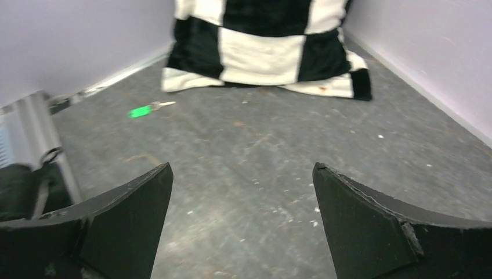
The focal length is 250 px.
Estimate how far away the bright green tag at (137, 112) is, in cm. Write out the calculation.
Actual size ≈ 5.2 cm
Opposite edges: (128, 115), (151, 109)
Apparent size = √((151 - 128)² + (115 - 109)²) = 24 px
Distance from the camera = focal length × actual size / apparent size = 250 × 5.2 / 24 = 54.2 cm
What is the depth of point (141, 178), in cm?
11.8
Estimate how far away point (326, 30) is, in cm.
46.9
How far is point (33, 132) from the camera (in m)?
0.541
